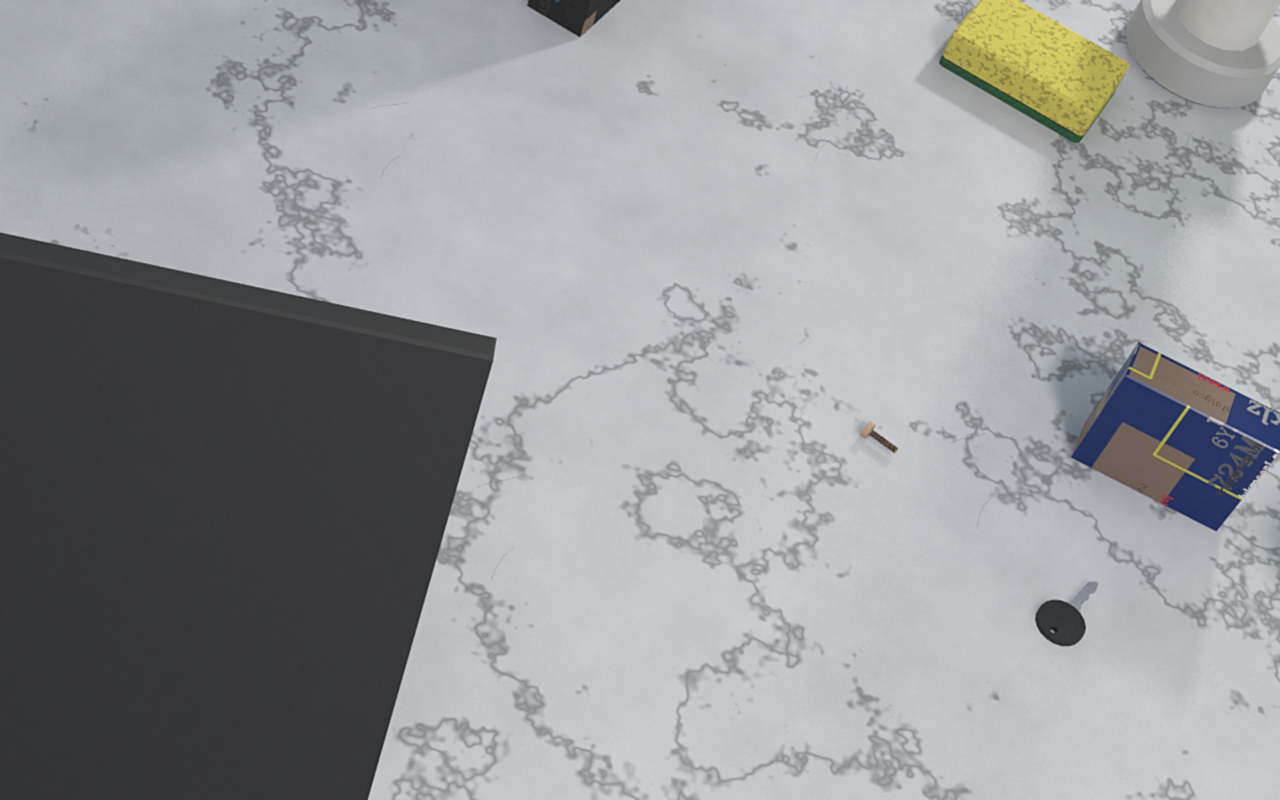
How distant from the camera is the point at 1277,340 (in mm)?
1210

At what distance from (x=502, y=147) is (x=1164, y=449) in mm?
407

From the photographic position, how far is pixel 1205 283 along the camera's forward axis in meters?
1.227

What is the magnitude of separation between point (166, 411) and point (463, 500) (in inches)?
18.08

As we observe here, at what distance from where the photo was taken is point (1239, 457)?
3.470ft

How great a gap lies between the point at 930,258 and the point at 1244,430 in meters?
0.221

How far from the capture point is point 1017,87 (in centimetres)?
127.7

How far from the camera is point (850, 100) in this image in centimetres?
125.5

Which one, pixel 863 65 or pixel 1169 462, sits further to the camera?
pixel 863 65

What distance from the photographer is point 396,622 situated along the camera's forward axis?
608 mm

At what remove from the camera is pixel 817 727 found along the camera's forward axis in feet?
3.147

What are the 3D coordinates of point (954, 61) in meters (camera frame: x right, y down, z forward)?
(0.202, -0.218, 1.290)

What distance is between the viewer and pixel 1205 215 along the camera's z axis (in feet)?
4.159

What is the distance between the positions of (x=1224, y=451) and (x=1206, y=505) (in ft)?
0.140

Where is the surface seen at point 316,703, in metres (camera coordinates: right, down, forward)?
(-0.104, 0.098, 0.647)

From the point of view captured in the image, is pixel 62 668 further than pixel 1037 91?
No

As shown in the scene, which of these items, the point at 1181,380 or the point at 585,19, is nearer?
the point at 1181,380
